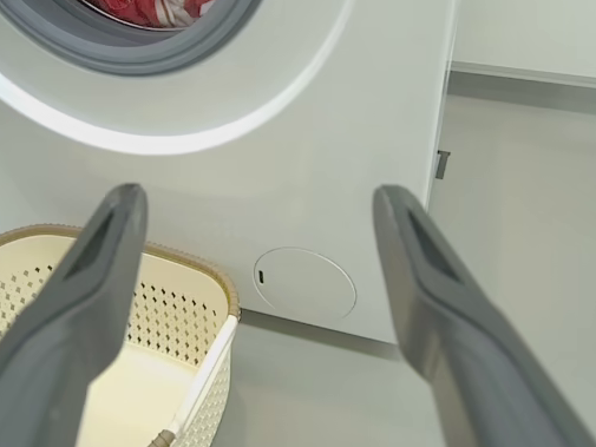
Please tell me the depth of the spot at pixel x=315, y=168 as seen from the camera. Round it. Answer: Around 0.48 meters
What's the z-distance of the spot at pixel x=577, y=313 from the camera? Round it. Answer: Around 0.69 meters
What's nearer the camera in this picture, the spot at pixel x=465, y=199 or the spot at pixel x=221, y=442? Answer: The spot at pixel x=221, y=442
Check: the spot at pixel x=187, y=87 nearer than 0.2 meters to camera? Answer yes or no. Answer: No
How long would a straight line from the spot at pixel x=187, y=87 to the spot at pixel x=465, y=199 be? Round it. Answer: Around 0.48 meters
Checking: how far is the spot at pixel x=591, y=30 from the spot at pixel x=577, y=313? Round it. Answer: Around 0.48 meters
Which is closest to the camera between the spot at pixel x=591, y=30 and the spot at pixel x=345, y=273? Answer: The spot at pixel x=345, y=273
